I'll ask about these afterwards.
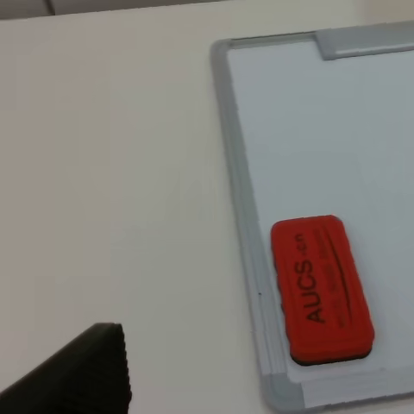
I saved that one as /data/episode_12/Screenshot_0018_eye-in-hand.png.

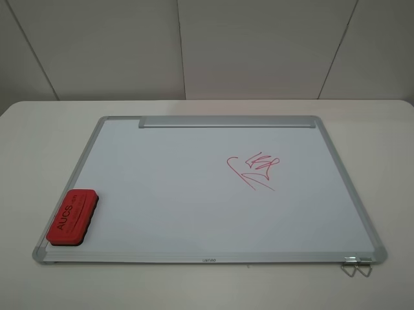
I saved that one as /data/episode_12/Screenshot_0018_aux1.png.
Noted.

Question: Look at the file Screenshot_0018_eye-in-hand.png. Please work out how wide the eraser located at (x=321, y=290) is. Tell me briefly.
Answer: The eraser located at (x=321, y=290): about 6 cm.

